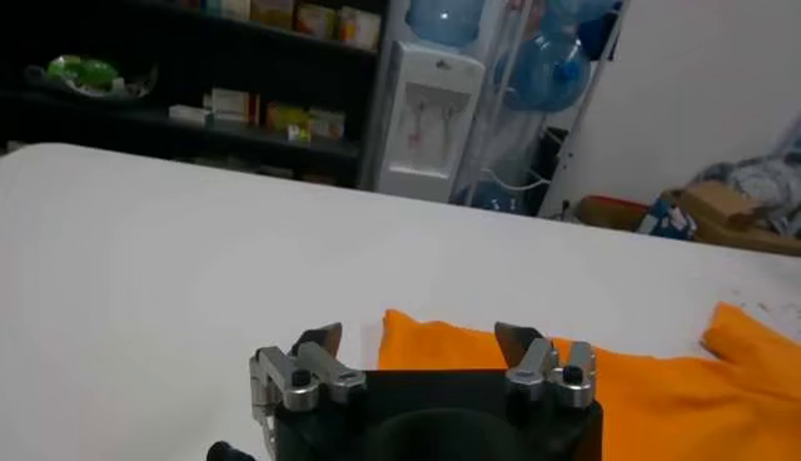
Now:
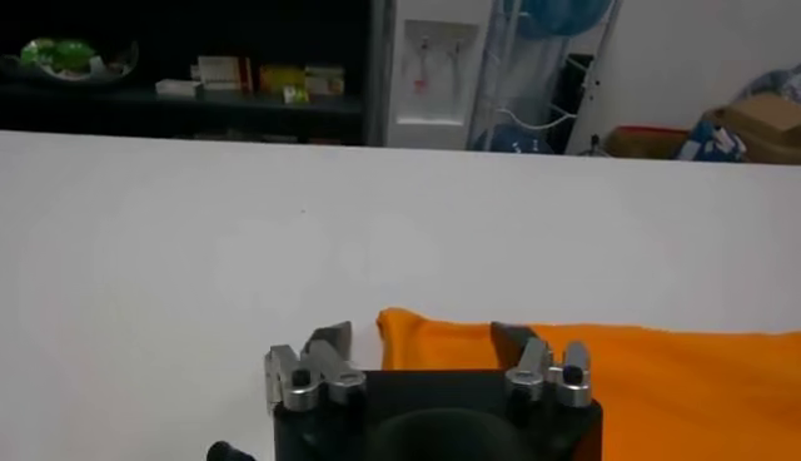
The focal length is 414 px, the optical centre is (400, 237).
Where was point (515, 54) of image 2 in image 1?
[500, 121]
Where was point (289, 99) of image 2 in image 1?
[292, 137]
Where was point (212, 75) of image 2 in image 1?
[222, 106]
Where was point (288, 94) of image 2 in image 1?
[292, 132]
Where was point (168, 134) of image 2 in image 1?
[170, 154]
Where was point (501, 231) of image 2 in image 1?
[474, 268]
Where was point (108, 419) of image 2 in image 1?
[197, 360]
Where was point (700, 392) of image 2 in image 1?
[600, 388]
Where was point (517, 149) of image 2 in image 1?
[496, 205]
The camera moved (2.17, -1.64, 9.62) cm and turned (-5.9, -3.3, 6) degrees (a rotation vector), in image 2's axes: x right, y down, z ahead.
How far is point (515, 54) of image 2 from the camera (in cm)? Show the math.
Match in image 1: (500, 121)
Lens distortion: small
Corrected for the turn = (500, 121) rotated by (5.9, 3.3, -6) degrees = (514, 60)
Shift in y = 60 - 54 = 6 px, too small to triangulate
Estimated depth ≈ 168.5 cm
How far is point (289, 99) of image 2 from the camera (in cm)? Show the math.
Match in image 1: (292, 137)
Lens distortion: small
Corrected for the turn = (292, 137) rotated by (5.9, 3.3, -6) degrees = (302, 103)
Shift in x = 302 - 289 = 13 px
Pixels from centre = 302 - 400 = -98 px
Depth = (focal length × move right - pixels from centre × move ahead) / shift = (414 × 2.17 - (-98) × 9.62) / 13 = (898.38 - (-942.76)) / 13 = 1841.14 / 13 = 141.6 cm
